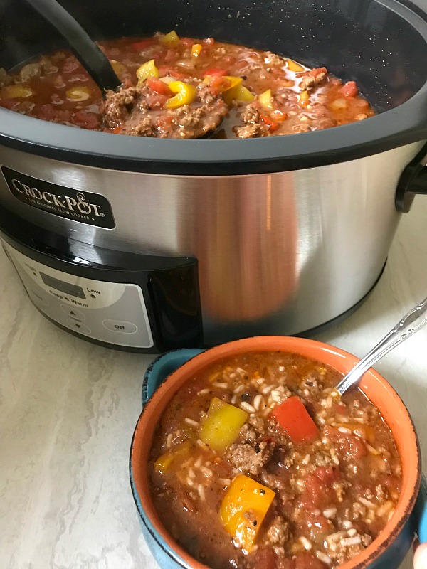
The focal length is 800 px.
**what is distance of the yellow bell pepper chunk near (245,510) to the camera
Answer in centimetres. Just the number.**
39.3

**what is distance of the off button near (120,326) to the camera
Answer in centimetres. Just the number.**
47.5

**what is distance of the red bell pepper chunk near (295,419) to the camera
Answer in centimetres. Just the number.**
42.4

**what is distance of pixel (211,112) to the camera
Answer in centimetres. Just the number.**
48.7

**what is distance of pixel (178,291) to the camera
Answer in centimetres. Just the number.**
44.9

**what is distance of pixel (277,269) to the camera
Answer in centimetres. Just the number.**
44.8

